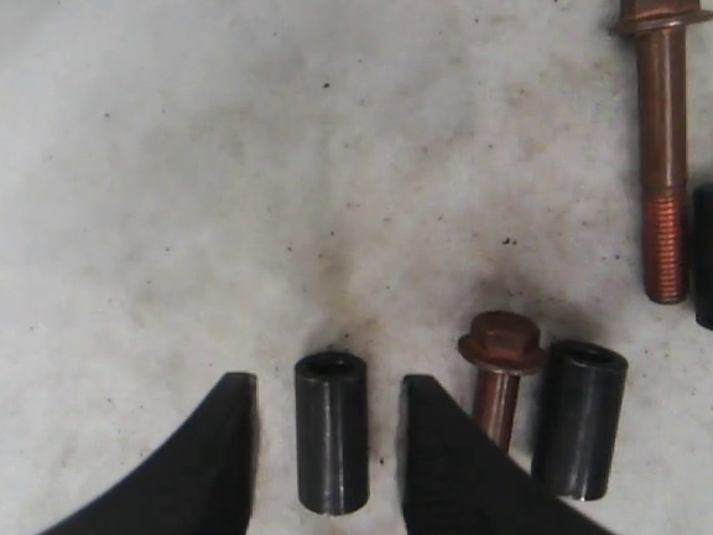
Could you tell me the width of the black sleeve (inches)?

0.7 inches

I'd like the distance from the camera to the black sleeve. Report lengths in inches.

5.6 inches

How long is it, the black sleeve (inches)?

1.5 inches

